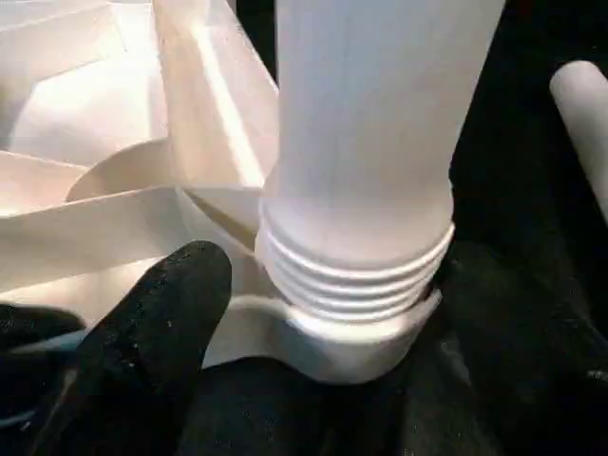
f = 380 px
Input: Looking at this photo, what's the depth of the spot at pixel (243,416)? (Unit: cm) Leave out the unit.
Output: 14.2
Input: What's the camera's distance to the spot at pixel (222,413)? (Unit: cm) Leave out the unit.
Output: 14.3
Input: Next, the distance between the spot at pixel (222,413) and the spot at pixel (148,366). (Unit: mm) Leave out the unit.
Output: 93
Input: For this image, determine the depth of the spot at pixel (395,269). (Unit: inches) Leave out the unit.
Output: 3.0
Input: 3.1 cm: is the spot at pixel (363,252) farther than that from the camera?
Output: Yes.
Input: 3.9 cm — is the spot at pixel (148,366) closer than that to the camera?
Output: No.
